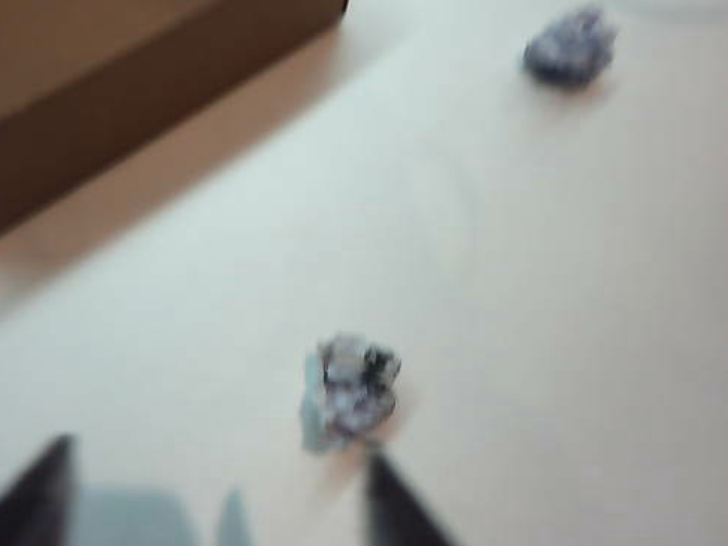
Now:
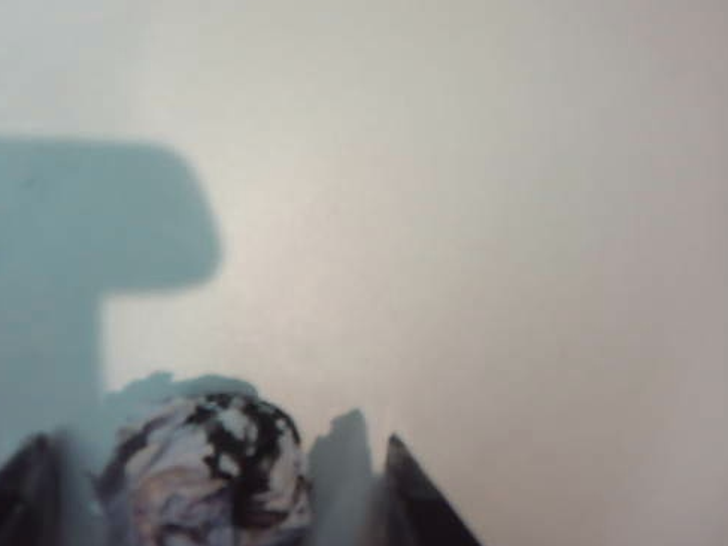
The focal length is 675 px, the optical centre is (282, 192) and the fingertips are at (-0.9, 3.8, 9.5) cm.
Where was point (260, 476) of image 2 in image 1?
[381, 366]
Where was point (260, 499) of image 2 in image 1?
[378, 375]
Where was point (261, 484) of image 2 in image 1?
[380, 369]
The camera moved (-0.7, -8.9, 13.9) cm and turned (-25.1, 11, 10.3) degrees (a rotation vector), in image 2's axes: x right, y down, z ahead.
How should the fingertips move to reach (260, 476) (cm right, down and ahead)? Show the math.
Same point in image 1: (381, 366)
Lens distortion: small
Without the rotation = (381, 366) rotated by (25.1, -11, -10.3) degrees = (251, 57)
Parallax in y = 57 - 476 = -419 px
Pixels from centre = 57 - 192 = -135 px
Depth = (focal length · move down - pixels from centre · move ahead) / parallax = (675 · (-8.9) - (-135) · 13.9) / (-419) = (-6007.5 - (-1876.5)) / (-419) = -4131 / (-419) = 9.9 cm
Right of the camera = (x - centre x) · depth / focal length = (260 - 282) · 9.9 / 675 = -0.3 cm
Down from the camera = (y - centre y) · depth / focal length = (476 - 192) · 9.9 / 675 = 4.2 cm
Offset = (right, down, depth) - fingertips = (-0.3, 4.2, 9.9) - (-0.9, 3.8, 9.5) = (0.6, 0.4, 0.4) cm
Between the fingers? yes
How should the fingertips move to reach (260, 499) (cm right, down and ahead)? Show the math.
Same point in image 1: (378, 375)
Lens distortion: small
Without the rotation = (378, 375) rotated by (25.1, -11, -10.3) degrees = (250, 66)
Parallax in y = 66 - 499 = -433 px
Pixels from centre = 66 - 192 = -126 px
Depth = (focal length · move down - pixels from centre · move ahead) / parallax = (675 · (-8.9) - (-126) · 13.9) / (-433) = (-6007.5 - (-1751.4)) / (-433) = -4256.1 / (-433) = 9.8 cm
Right of the camera = (x - centre x) · depth / focal length = (260 - 282) · 9.8 / 675 = -0.3 cm
Down from the camera = (y - centre y) · depth / focal length = (499 - 192) · 9.8 / 675 = 4.5 cm
Offset = (right, down, depth) - fingertips = (-0.3, 4.5, 9.8) - (-0.9, 3.8, 9.5) = (0.6, 0.7, 0.3) cm
Between the fingers? yes
